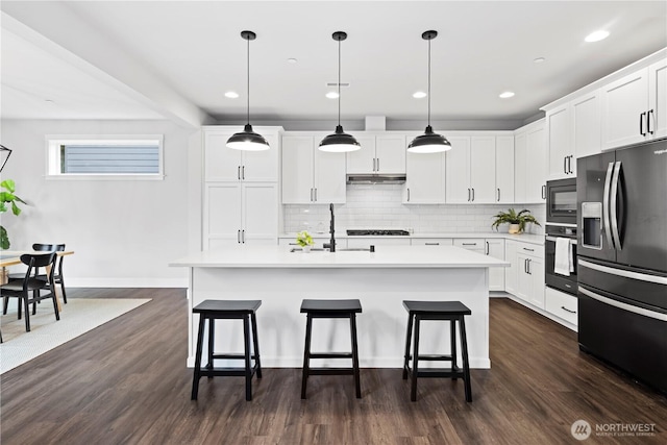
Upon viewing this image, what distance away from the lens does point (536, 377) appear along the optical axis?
2.85 metres

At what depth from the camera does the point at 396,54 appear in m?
3.49

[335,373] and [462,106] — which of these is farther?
[462,106]

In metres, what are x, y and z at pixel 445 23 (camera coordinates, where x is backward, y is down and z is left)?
(-2.93, -1.53, -0.86)

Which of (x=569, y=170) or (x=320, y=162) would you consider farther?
(x=320, y=162)

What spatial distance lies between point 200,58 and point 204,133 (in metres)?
1.89

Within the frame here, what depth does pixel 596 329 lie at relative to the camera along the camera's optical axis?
3.10 m

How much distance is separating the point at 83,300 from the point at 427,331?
15.5ft

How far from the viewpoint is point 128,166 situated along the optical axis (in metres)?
6.16

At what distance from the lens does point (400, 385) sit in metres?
2.73

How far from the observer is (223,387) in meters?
2.72

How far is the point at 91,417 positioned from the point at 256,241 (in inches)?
125

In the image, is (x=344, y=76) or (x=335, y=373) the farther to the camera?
(x=344, y=76)

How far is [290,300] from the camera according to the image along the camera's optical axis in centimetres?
305

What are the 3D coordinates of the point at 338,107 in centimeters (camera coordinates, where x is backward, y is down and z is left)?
(-522, -157, -6)

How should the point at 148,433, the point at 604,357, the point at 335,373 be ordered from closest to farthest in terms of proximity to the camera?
the point at 148,433, the point at 335,373, the point at 604,357

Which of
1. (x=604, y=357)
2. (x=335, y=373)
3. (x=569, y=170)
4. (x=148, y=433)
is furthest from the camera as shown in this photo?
(x=569, y=170)

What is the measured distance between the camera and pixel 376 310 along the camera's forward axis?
3.04 m

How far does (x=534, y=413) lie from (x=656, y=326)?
1.04 m

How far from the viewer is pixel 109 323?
4238 mm

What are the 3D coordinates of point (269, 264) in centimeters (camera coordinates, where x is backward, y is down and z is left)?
(-273, 30, 46)

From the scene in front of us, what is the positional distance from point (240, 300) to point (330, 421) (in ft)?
3.76

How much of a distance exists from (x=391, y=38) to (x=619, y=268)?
2.52 m
